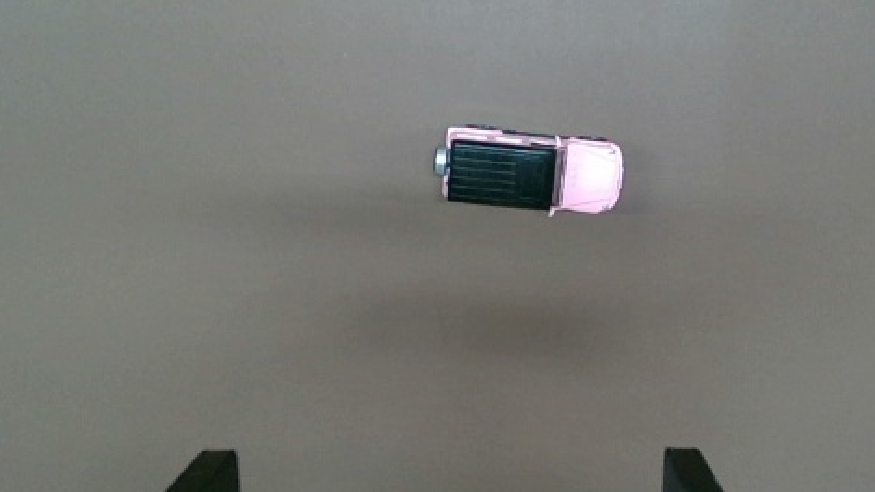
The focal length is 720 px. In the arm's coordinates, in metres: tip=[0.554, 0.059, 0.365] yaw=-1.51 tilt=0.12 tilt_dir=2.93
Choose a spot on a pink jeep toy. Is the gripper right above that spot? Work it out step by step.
Pink jeep toy: at (530, 175)
Spot straight below the gripper: (498, 185)
Error right in the image: about 0.021 m
Error up in the image: about 0.006 m
Image right, in the arm's axes = (cos(yaw), sin(yaw)) = (cos(-1.51), sin(-1.51)) = (0.061, -0.998)
Image up, in the arm's axes = (-sin(yaw), cos(yaw)) = (0.998, 0.061)
Move = error right * image right + error up * image up = 0.021 * (0.061, -0.998) + 0.006 * (0.998, 0.061) = (0.007, -0.021) m
Target = tip + move = (0.554, 0.059) + (0.007, -0.021) = (0.561, 0.038) m
Distance to move = sqrt(0.007^2 + (-0.021)^2) = 0.022 m
Lined up (within 0.02 m)? 0.022 >= 0.02, so no
